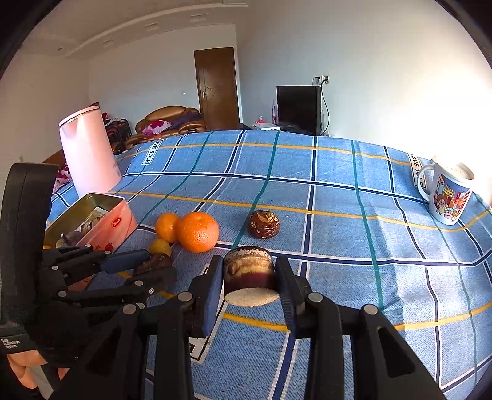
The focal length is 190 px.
If this photo were printed and then turned round through a full circle, which side would the blue plaid cloth @ (359,231) be on, right or left?
=> Right.
Imagine arms parked at each side of the frame. Which arm, right or left, would need to stretch more to reach the blue plaid cloth @ (359,231)?
=> Left.
